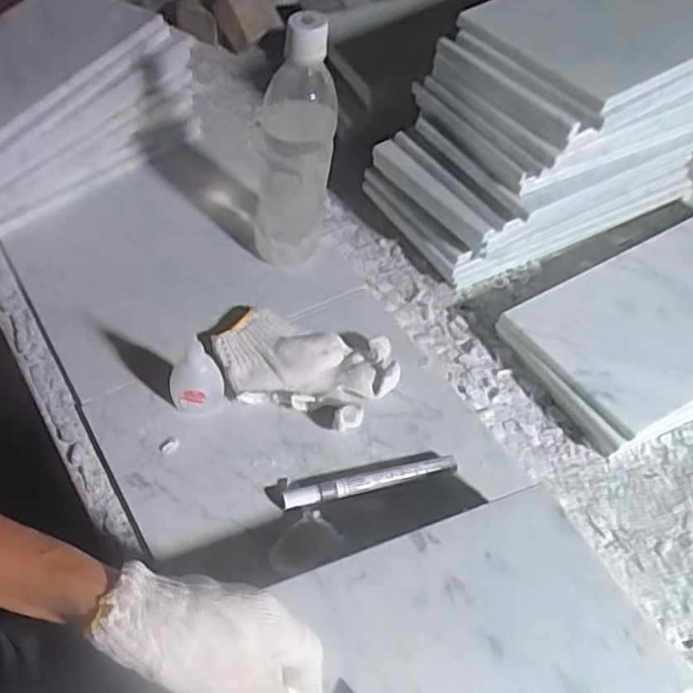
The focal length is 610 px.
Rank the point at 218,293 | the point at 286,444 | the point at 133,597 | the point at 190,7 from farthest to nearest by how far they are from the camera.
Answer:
the point at 190,7 > the point at 218,293 > the point at 286,444 > the point at 133,597

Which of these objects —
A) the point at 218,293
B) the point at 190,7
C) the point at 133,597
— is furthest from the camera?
the point at 190,7

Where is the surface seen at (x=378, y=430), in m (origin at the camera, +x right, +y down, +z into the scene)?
(0.023, 0.077, 0.549)

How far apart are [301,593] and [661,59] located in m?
0.494

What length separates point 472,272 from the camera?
2.251ft

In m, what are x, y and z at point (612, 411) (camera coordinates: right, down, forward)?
(0.206, 0.061, 0.566)

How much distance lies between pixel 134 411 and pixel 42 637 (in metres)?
0.212

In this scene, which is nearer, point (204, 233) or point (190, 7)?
point (204, 233)

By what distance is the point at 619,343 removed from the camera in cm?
61.4

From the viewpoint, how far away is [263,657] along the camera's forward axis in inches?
11.79

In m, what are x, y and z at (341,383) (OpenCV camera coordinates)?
(-0.010, 0.037, 0.562)

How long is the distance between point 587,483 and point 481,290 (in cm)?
22.6

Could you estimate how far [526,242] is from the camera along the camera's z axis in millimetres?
715

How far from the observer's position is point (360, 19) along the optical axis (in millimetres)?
874

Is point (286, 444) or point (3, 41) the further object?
point (3, 41)

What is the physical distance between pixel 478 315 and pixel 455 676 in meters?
0.378

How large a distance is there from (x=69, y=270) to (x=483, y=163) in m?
0.400

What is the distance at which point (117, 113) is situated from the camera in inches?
27.30

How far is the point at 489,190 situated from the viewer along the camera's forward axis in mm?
623

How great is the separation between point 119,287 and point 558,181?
1.329 feet

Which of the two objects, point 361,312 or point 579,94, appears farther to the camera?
point 361,312

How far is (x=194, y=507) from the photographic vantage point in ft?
1.543

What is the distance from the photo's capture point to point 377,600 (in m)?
0.387
